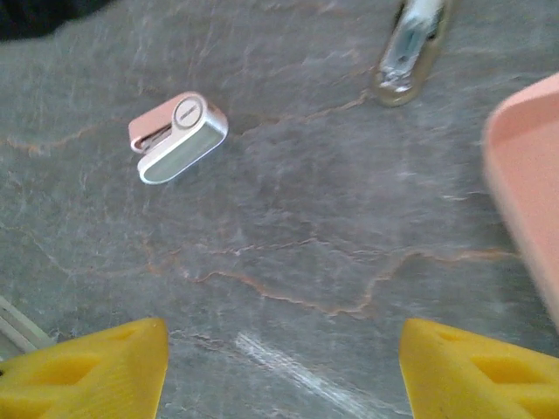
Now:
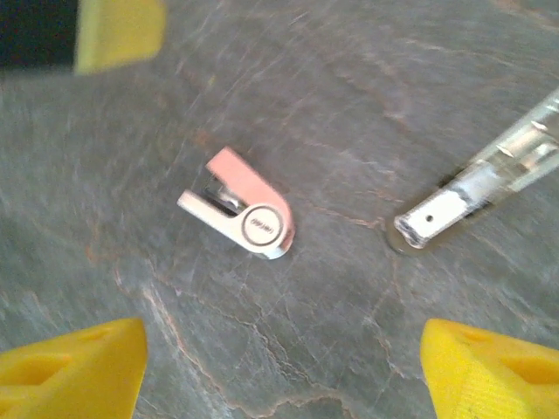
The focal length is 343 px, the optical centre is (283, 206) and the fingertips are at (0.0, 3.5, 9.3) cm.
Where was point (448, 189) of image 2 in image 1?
[401, 26]
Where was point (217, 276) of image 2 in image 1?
[261, 220]
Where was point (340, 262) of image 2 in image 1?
[352, 145]
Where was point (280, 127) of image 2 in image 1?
[243, 76]
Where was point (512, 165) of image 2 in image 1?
out of view
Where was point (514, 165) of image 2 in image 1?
out of view
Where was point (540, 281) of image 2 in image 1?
[531, 49]
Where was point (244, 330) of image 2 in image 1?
[307, 247]
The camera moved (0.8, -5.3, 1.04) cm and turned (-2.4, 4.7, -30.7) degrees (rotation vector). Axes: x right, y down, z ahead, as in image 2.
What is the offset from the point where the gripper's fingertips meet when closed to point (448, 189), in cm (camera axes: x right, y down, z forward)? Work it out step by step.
In image 1: (401, 26)
Lens distortion: small
With the camera's turn undone = (401, 26) rotated by (2.4, -4.7, 30.7) degrees = (450, 92)
Shift in y = 92 - 189 = -97 px
Pixels from centre = 92 - 206 = -114 px
Depth = (focal length * move down - pixels from centre * move ahead) / shift = (343 * (-5.3) - (-114) * 1.04) / (-97) = (-1817.9 - (-118.56)) / (-97) = -1699.34 / (-97) = 17.5 cm
Right of the camera = (x - centre x) * depth / focal length = (448 - 283) * 17.5 / 343 = 8.4 cm
Down from the camera = (y - centre y) * depth / focal length = (189 - 206) * 17.5 / 343 = -0.9 cm
From the fingertips = (right, down, depth) - fingertips = (8.4, -0.9, 17.5) - (0.0, 3.5, 9.3) = (8.4, -4.4, 8.2) cm
Between the fingers? no
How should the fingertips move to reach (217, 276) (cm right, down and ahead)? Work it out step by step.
In image 1: (261, 220)
Lens distortion: small
With the camera's turn undone = (261, 220) rotated by (2.4, -4.7, 30.7) degrees = (234, 186)
Shift in y = 186 - 276 = -90 px
Pixels from centre = 186 - 206 = -20 px
Depth = (focal length * move down - pixels from centre * move ahead) / shift = (343 * (-5.3) - (-20) * 1.04) / (-90) = (-1817.9 - (-20.8)) / (-90) = -1797.1 / (-90) = 20.0 cm
Right of the camera = (x - centre x) * depth / focal length = (217 - 283) * 20.0 / 343 = -3.8 cm
Down from the camera = (y - centre y) * depth / focal length = (276 - 206) * 20.0 / 343 = 4.1 cm
From the fingertips = (right, down, depth) - fingertips = (-3.8, 4.1, 20.0) - (0.0, 3.5, 9.3) = (-3.8, 0.6, 10.7) cm
Between the fingers? no
